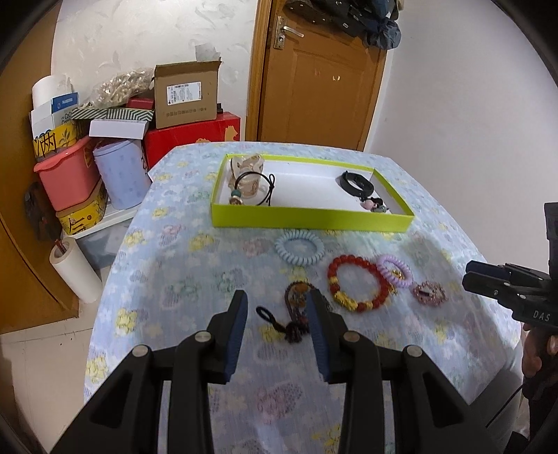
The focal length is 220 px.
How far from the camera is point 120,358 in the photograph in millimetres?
122

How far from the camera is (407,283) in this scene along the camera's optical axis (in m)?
0.201

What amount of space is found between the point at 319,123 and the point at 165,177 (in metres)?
1.056

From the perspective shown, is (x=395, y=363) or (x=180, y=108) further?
(x=180, y=108)

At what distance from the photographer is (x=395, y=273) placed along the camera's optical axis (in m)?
0.223

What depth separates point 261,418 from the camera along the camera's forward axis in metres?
0.112

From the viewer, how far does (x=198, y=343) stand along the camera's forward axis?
0.071m

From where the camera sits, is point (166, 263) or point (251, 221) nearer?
point (166, 263)

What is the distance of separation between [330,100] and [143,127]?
98.9cm

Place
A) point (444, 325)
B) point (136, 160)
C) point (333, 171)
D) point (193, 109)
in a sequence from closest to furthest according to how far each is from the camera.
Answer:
point (444, 325)
point (333, 171)
point (136, 160)
point (193, 109)

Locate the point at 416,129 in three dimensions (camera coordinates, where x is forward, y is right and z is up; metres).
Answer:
(1.032, 0.906, 0.714)

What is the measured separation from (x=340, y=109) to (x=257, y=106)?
1.768 feet

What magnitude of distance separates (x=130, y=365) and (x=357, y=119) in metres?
1.545

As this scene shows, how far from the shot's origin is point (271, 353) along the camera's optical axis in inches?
5.95

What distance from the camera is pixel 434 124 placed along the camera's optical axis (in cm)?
90.1

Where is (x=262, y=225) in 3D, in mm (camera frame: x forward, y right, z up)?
(252, -16, 17)

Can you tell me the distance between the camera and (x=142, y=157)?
63.5cm

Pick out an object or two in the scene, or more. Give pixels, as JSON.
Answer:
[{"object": "brown cord bracelet", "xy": [296, 314]}]
